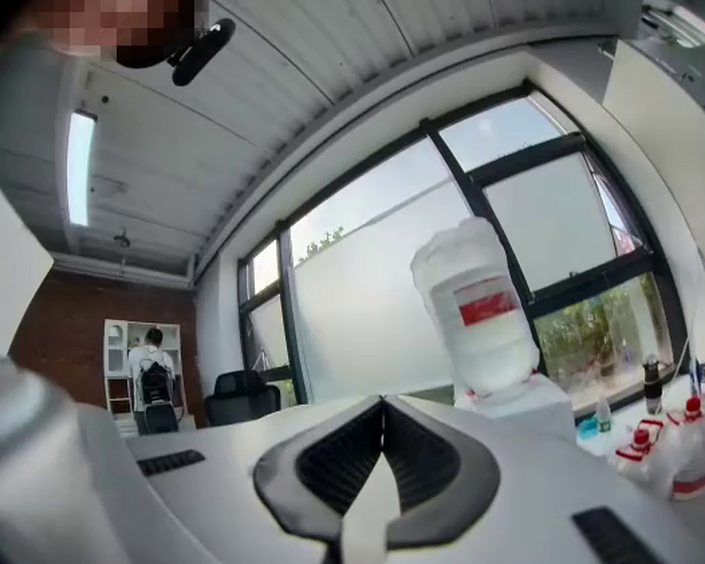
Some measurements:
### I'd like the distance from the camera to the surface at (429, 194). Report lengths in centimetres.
124.2 cm.

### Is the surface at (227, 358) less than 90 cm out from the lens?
No.

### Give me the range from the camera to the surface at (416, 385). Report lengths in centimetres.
109.7 cm.

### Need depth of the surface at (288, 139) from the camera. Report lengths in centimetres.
158.3 cm.

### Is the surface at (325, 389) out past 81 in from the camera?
No.

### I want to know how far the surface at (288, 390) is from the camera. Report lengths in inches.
69.9 in.

